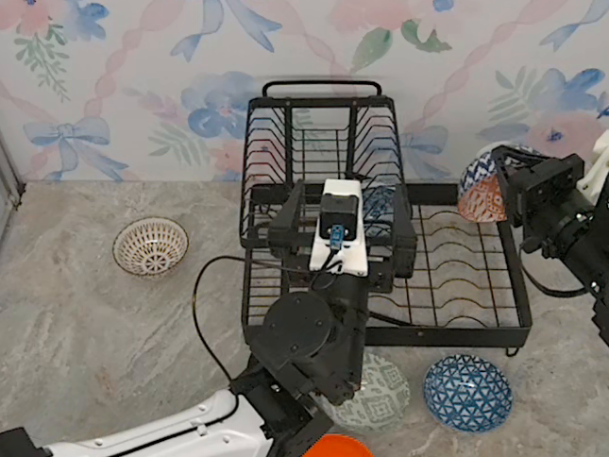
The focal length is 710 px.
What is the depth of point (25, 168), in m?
1.242
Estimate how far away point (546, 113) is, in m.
1.151
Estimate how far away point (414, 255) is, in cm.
65.6
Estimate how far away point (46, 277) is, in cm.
110.9
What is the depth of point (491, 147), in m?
1.201
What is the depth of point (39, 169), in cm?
124.4
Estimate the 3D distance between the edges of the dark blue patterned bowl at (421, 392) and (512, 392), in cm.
11.9
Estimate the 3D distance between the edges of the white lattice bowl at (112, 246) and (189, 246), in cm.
11.7
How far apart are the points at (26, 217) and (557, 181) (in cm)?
89.5
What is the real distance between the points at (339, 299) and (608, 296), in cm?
22.6
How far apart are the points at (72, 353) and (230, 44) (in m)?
0.510
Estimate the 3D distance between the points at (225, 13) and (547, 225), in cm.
59.0
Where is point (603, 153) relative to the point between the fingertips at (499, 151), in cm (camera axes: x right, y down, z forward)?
8.6, 1.1, -6.1
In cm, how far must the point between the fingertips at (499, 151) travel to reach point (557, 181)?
10.7
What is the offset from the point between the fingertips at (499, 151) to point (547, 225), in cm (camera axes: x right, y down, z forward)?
2.1, 8.3, -9.1
